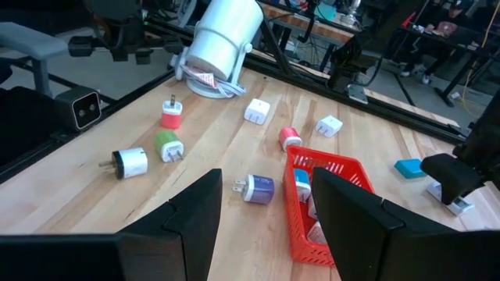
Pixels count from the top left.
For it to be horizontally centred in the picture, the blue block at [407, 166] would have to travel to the left.
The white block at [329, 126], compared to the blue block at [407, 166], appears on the left side in the image.
